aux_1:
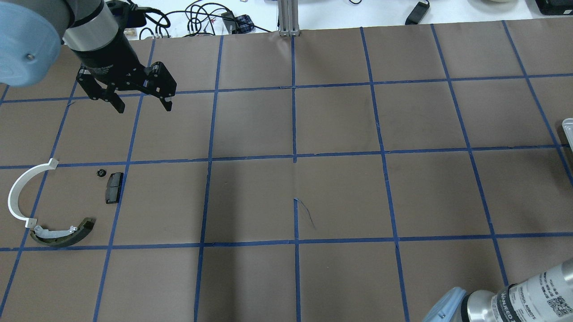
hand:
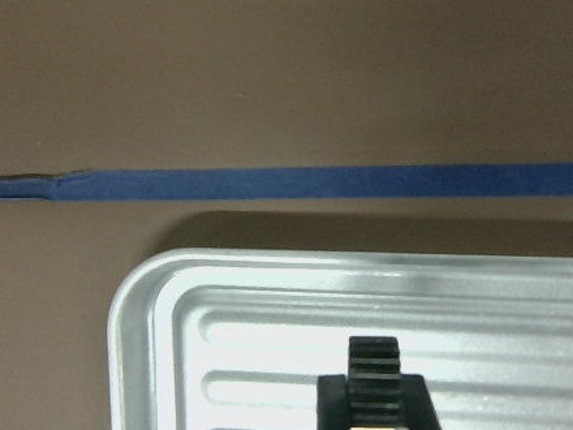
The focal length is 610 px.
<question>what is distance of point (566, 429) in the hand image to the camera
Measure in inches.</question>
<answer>7</answer>
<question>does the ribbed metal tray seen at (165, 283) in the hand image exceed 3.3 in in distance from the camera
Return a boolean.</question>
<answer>true</answer>
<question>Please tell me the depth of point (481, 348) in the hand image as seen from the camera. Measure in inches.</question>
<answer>7</answer>
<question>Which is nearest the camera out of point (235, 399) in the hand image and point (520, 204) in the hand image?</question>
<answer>point (520, 204) in the hand image</answer>
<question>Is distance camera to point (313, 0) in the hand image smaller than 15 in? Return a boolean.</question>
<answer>true</answer>
